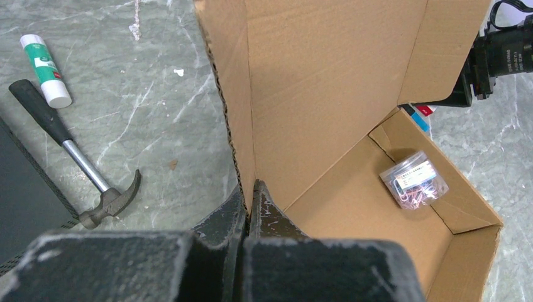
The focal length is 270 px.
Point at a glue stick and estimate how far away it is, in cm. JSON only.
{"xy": [52, 85], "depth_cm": 26.3}
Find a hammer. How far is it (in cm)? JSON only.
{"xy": [115, 201], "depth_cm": 24.6}
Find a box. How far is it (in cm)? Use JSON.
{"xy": [320, 62], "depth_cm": 16.4}
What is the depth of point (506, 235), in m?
0.394
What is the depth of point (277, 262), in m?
0.032
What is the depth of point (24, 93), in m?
0.259
